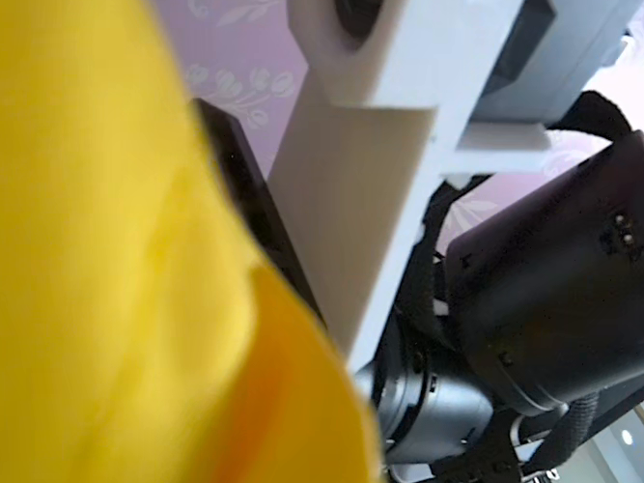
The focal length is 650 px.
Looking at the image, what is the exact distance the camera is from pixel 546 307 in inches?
6.90

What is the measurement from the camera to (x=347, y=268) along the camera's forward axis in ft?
0.43

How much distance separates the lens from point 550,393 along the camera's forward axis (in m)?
0.18

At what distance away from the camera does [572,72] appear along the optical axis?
108mm

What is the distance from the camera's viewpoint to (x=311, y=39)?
0.11m

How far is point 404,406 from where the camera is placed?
0.18 m

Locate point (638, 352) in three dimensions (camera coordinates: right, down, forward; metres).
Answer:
(0.082, 0.028, 0.169)

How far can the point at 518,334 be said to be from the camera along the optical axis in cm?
18.0

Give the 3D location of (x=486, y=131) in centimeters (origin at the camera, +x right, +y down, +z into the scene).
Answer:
(2.7, -1.6, 11.2)

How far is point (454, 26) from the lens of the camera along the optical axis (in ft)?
0.31

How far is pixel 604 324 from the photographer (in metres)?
0.17
